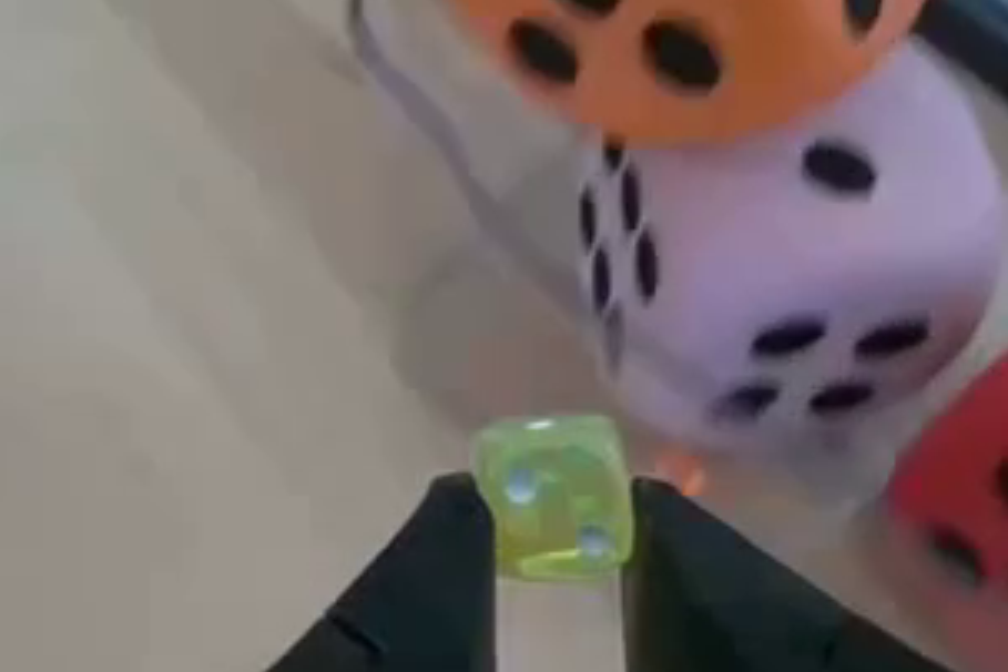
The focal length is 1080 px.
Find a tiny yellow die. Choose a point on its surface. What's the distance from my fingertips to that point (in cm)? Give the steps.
Where the fingertips would meet: at (567, 529), depth ≈ 10.9 cm
Tiny yellow die: at (553, 494), depth ≈ 10.4 cm
Forward = object depth − fingertip depth = 10.4 − 10.9 = -0.5 cm
Right of the fingertips ≈ -0.2 cm
Down from the fingertips ≈ -0.4 cm
Total distance = √(forward² + right² + down²) = √((-0.5)² + (-0.2)² + (-0.4)²) = 0.7 cm
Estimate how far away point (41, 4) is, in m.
0.351
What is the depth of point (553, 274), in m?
0.312
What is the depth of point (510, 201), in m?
0.327
